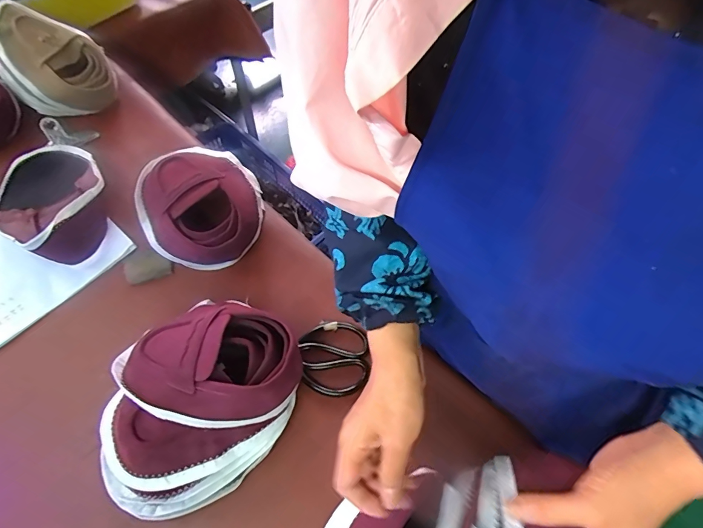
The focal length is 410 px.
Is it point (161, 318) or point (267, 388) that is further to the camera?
point (161, 318)

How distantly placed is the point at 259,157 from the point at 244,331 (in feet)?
4.196

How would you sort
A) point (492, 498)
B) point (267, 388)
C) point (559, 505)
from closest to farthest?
1. point (559, 505)
2. point (492, 498)
3. point (267, 388)

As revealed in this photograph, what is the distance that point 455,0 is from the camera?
172 mm

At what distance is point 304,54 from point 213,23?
47.84 inches

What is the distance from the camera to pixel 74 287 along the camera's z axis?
630 mm

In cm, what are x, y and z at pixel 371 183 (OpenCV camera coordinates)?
(1.2, -4.7, 23.8)

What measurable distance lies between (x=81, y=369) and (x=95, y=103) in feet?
1.795

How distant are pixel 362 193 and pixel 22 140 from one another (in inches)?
36.45

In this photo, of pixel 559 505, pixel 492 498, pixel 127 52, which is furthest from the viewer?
pixel 127 52

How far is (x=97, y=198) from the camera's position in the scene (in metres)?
0.636

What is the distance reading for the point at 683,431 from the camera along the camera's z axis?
12.44 inches

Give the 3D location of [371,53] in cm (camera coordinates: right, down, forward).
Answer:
(0.9, -9.2, 17.7)

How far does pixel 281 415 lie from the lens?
0.485m

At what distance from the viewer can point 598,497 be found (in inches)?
12.65

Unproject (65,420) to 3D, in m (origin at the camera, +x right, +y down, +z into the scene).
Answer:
(-0.382, 0.209, 0.542)

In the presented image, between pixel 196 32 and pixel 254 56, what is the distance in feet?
0.635

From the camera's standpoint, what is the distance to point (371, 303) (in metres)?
0.365

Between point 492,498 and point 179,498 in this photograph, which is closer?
point 492,498

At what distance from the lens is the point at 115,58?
89.2 cm

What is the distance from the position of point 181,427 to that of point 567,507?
386 mm

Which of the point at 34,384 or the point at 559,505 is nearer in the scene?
the point at 559,505

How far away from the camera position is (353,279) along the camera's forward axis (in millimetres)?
379
